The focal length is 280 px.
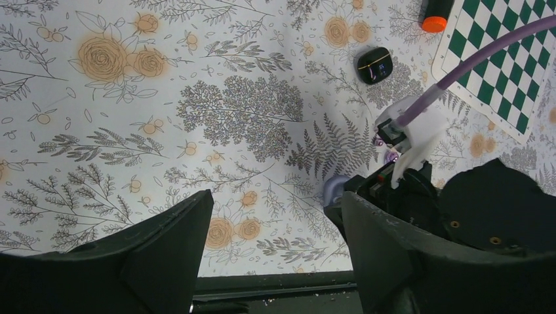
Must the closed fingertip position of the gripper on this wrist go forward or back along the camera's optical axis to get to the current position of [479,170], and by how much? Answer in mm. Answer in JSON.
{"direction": "forward", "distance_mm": 35}

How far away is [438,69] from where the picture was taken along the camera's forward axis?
46.4 centimetres

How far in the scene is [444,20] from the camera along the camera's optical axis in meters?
0.416

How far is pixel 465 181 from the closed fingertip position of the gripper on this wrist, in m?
0.132

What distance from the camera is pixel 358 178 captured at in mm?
281

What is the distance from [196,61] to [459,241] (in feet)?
0.954

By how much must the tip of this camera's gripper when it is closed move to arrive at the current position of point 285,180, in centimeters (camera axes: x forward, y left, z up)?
(22.0, -1.0, -0.9)

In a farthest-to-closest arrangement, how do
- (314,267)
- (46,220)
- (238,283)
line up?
(314,267)
(238,283)
(46,220)

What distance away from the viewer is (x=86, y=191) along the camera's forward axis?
0.278m

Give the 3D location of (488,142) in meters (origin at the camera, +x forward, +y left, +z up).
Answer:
(0.546, -0.409, 0.033)

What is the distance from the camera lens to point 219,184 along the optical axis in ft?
1.096

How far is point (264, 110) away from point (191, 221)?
0.818 ft

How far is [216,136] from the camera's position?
326 mm

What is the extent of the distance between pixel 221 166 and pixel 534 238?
0.277 meters

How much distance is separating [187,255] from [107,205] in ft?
0.745

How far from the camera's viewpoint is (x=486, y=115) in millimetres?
531

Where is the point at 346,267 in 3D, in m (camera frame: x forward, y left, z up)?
(0.429, -0.103, -0.165)

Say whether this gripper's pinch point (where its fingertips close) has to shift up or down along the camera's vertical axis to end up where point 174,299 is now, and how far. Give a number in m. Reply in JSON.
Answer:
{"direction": "down", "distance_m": 0.030}

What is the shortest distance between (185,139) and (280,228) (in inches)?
6.57

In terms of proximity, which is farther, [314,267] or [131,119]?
[314,267]

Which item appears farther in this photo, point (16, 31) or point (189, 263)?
point (16, 31)

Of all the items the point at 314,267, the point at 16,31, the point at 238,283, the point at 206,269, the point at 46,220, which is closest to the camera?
the point at 16,31

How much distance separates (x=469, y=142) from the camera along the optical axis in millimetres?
521

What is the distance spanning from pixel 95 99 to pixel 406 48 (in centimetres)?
42.2

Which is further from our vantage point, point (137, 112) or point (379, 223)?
point (137, 112)

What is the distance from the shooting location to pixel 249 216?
354 mm

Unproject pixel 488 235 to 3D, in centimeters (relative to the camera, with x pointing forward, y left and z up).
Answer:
(16.6, -12.5, -4.5)
